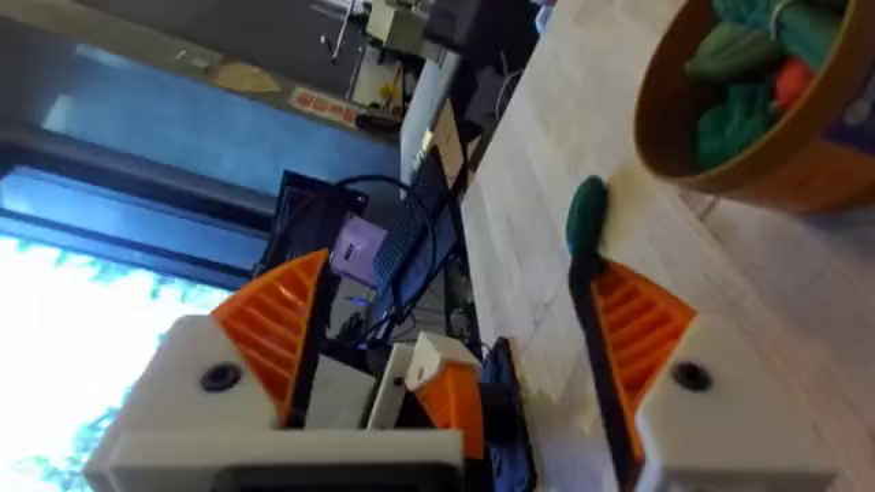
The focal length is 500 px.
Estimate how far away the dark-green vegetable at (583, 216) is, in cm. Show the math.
True span ≈ 3.7 cm
Edge pixels: (567, 213), (603, 221)
Span in the image = sqrt((603 - 567)^2 + (221 - 213)^2) = 37 px
Distance = focal length * true span / span in the image = 500 * 3.7 / 37 = 50.0 cm
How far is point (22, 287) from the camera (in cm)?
312.0
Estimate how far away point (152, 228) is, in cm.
336.3
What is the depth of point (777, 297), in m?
0.307
